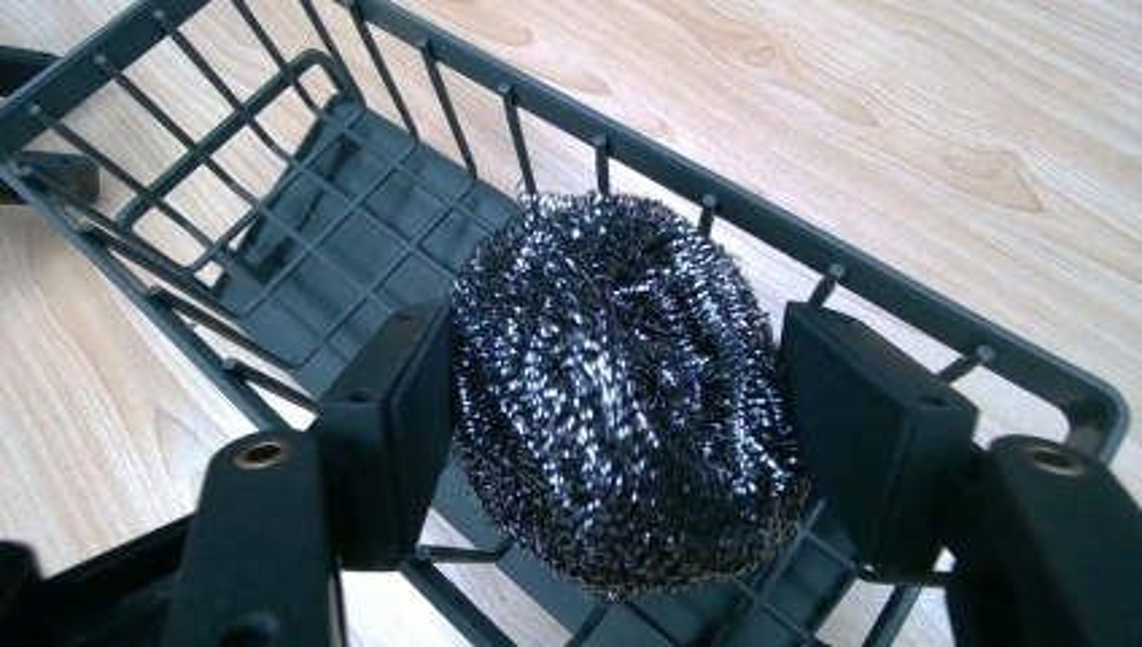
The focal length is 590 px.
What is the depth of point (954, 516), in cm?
6.7
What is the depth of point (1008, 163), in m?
0.224
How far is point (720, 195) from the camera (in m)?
0.105
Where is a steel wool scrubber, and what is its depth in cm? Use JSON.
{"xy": [628, 446], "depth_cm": 8.5}
